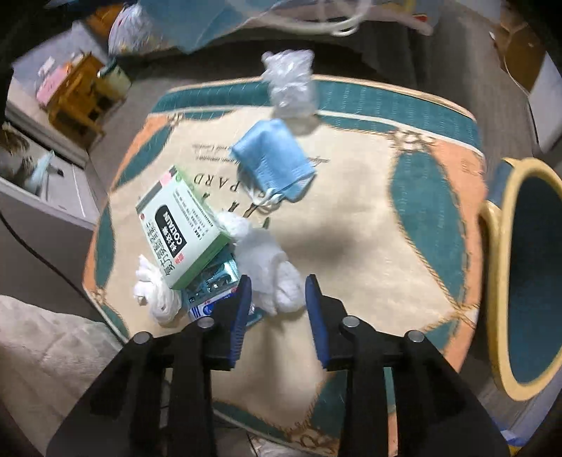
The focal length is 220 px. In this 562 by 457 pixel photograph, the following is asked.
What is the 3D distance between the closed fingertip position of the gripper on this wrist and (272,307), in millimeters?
25

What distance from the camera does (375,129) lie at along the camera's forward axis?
18.5cm

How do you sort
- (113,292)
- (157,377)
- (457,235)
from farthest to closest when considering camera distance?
(113,292) → (457,235) → (157,377)

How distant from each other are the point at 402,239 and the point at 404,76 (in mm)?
429

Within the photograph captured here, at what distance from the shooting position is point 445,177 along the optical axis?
0.497ft

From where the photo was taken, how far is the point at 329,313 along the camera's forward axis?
83 mm

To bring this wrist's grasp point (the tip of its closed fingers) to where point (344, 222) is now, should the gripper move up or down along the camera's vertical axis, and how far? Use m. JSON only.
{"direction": "up", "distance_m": 0.043}

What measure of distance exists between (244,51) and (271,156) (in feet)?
2.87

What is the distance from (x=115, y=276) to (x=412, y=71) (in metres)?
0.66

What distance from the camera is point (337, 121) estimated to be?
0.20 meters

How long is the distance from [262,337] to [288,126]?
208 mm

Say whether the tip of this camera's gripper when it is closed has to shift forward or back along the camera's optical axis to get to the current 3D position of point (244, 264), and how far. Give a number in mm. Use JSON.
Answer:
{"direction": "forward", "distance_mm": 29}

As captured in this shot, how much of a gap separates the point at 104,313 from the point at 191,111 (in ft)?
1.06

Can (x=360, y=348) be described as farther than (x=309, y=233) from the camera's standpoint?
No

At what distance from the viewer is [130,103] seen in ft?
2.93

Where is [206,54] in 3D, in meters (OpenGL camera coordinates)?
(-0.367, 0.892, -0.780)

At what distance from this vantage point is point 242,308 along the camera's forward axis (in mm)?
93

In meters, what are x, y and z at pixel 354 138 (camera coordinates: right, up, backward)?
(0.074, 0.090, -0.189)

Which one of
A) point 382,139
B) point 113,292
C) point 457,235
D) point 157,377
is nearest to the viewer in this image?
point 157,377

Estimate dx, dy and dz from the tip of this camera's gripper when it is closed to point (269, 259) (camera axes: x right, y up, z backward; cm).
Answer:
(-0.7, 1.5, -2.3)

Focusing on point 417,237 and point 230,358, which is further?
point 417,237

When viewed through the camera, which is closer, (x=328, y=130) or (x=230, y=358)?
(x=230, y=358)

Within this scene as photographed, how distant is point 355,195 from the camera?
0.17 metres

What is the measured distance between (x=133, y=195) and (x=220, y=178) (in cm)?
15.1

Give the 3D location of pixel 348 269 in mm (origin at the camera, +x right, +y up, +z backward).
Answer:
(55, -31, -161)

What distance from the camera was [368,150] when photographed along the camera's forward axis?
18.2cm

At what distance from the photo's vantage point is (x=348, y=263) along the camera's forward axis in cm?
16.2
